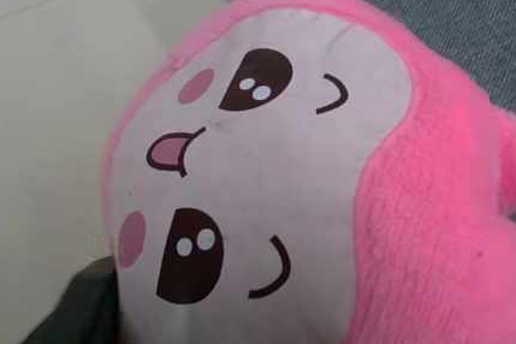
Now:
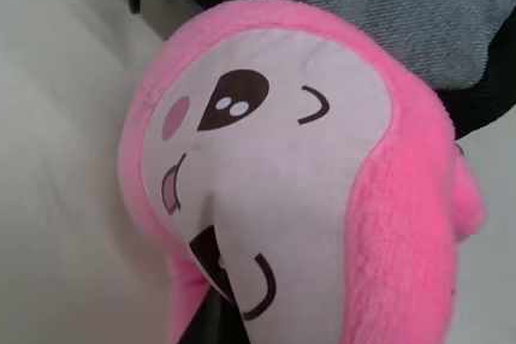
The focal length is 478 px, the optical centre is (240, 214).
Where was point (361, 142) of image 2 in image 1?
moved
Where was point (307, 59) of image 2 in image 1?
moved
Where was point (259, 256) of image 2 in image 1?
moved
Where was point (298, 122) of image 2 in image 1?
moved
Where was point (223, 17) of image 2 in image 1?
moved
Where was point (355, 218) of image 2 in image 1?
moved
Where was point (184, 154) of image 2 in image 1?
moved
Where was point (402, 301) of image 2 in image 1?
moved
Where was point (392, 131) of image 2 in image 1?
moved
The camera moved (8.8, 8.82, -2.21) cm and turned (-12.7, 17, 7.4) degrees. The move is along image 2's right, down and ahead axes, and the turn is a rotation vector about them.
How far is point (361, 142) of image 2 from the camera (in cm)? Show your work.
Match in image 1: it moved, so can't triangulate
Depth by eye ~ 6.4 cm
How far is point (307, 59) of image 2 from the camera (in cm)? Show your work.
Match in image 1: it moved, so can't triangulate
Depth by eye ~ 8.0 cm
